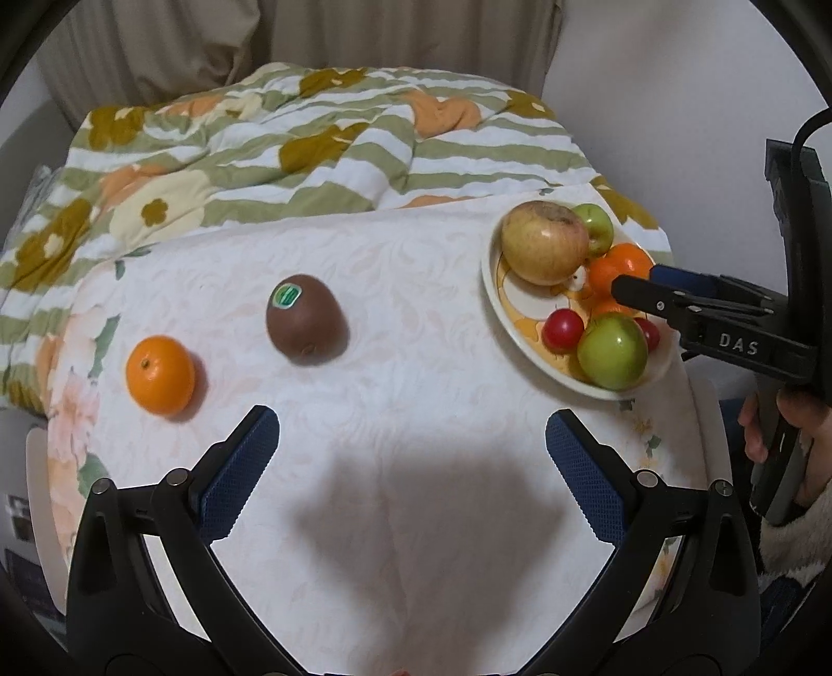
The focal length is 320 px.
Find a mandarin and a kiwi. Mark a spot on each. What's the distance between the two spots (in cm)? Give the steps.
Mandarin: pixel (160, 376), depth ≈ 16.0 cm
Kiwi: pixel (306, 320), depth ≈ 19.4 cm
Gap in the image plane ≈ 10.6 cm
Depth gap = 19.4 − 16.0 = 3.4 cm
Distance = √(gap in the image plane² + depth gap²) = √(10.6² + 3.4²) = 11.1 cm
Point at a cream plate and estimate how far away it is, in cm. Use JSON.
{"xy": [492, 291], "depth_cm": 21.9}
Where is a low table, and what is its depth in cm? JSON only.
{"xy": [416, 520], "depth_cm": 17.5}
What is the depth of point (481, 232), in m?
0.292
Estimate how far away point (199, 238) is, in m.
0.268
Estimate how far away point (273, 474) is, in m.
0.180
